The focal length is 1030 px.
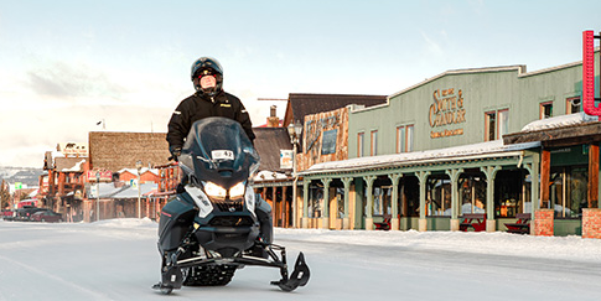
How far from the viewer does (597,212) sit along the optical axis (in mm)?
28726

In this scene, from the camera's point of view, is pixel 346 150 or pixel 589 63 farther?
pixel 346 150

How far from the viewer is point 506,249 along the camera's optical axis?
934 inches

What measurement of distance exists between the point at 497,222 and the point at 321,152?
20.7 meters

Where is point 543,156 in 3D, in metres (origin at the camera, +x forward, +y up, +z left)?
(31.72, -0.20, -7.59)

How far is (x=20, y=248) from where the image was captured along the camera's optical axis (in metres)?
21.9

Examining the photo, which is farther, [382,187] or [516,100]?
[382,187]

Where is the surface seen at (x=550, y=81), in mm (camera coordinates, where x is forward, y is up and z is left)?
(34322, 2346, -8483)

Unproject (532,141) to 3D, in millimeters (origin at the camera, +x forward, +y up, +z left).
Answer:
(32372, 269, -7384)

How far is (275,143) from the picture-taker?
76.8m

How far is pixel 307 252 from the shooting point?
69.1ft

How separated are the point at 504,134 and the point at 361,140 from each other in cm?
1540

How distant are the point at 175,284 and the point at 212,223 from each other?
25.3 inches

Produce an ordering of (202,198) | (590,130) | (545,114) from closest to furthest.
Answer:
(202,198) < (590,130) < (545,114)

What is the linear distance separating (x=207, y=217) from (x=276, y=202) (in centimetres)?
5802

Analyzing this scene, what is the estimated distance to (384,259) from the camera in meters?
17.8

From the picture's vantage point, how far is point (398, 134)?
4706cm

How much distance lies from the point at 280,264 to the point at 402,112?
37.1 metres

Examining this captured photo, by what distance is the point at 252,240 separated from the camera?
9636 millimetres

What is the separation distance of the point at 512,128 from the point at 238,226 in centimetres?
2816

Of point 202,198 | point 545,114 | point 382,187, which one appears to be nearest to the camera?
point 202,198

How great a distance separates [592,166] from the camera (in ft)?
95.5

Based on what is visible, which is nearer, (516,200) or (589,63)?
(589,63)
